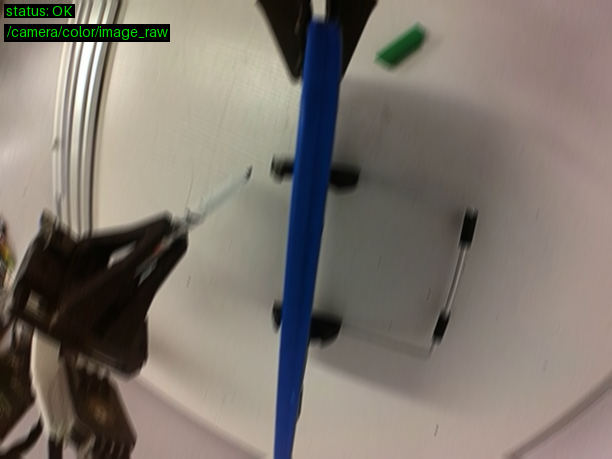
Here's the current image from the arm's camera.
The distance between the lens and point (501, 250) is 25 cm.
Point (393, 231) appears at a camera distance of 28 cm.
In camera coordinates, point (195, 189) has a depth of 32 cm.
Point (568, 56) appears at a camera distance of 17 cm.
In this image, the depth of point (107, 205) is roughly 38 cm.
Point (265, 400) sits 43 cm from the camera.
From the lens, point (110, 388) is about 13 cm away.
